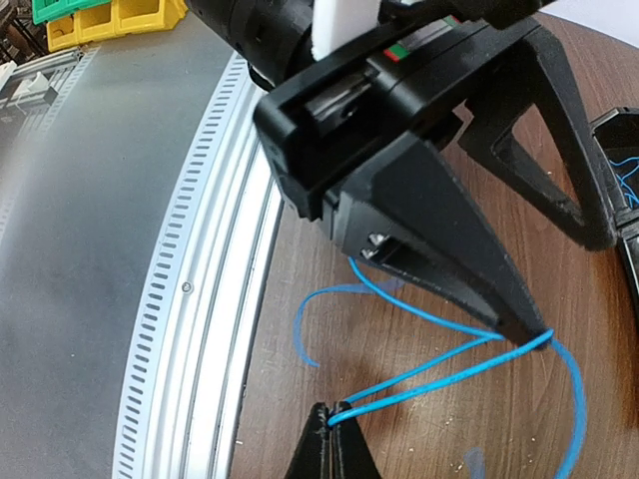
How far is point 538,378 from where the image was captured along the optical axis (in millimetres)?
253

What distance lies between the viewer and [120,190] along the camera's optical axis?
0.361 m

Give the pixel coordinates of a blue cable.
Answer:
(456,376)

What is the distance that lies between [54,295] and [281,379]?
0.304 meters

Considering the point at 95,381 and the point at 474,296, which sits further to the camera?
the point at 95,381

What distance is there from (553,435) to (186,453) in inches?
13.75

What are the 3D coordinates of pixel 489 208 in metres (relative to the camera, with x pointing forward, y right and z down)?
(0.314, 0.167, -0.030)

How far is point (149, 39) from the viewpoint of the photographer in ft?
1.535

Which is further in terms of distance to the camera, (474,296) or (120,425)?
(120,425)

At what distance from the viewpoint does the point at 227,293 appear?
30.8 centimetres

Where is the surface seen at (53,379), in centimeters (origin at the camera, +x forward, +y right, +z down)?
(28.7, -32.2, 16.9)

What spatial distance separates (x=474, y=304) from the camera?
0.098 metres

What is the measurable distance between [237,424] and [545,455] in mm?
292

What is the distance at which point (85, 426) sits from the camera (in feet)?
0.878

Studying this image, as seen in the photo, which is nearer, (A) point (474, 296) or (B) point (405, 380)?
(A) point (474, 296)

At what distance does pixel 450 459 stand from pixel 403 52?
1.002 ft

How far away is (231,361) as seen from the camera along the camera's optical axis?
11.27 inches

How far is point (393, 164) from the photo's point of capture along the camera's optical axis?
0.225 feet
